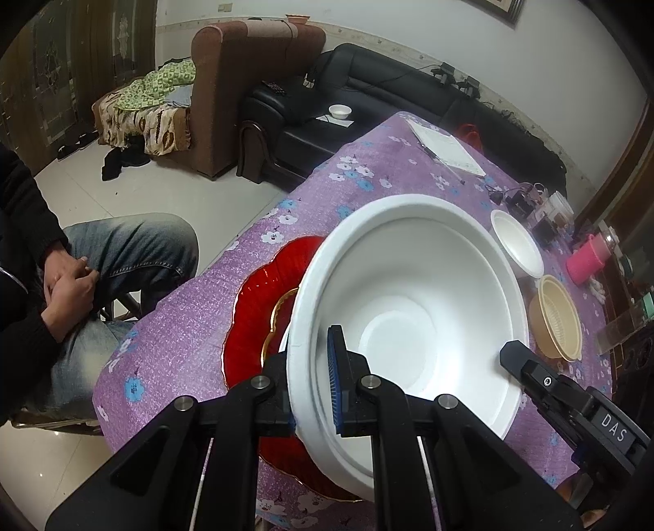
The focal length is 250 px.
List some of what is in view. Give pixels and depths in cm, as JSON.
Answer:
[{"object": "red plates", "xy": [262, 302], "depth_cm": 16.5}, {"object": "large white foam bowl", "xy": [409, 302], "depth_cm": 14.7}]

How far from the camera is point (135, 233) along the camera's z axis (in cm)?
38.5

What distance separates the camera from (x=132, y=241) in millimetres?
379

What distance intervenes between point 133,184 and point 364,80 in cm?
155.9

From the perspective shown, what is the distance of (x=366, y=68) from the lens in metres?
1.129

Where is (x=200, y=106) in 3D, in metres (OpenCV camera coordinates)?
(-0.560, -0.792, 0.961)

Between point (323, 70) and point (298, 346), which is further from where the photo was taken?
point (323, 70)

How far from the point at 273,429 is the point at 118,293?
0.499 meters

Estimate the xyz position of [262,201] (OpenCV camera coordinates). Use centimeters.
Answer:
(-28.6, -36.6, 132.9)

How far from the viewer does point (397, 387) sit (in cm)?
7.4

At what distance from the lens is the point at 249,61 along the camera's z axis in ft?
2.884

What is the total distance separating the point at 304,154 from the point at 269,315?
110.8cm

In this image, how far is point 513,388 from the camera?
108 mm

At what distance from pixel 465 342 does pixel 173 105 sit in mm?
1628

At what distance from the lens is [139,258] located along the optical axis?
1.280 ft

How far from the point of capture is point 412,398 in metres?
0.073

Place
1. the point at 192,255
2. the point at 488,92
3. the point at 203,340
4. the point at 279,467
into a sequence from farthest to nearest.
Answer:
the point at 488,92, the point at 192,255, the point at 203,340, the point at 279,467

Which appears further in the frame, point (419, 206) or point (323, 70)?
point (323, 70)
